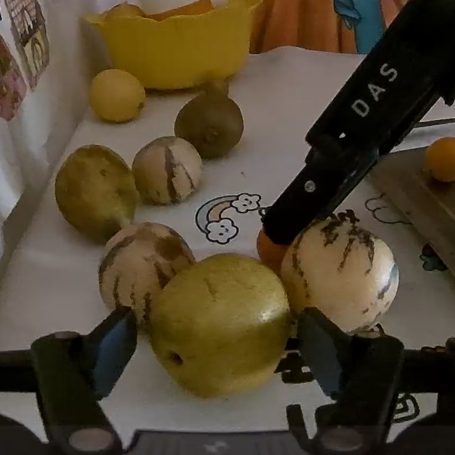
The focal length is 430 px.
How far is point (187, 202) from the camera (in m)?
0.294
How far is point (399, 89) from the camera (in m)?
0.127
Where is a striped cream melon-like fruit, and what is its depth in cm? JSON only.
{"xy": [342, 271], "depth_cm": 16.4}
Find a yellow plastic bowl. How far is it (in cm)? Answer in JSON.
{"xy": [176, 52], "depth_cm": 43.3}
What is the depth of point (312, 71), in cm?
52.6
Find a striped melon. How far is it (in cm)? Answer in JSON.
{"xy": [169, 164], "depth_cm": 27.5}
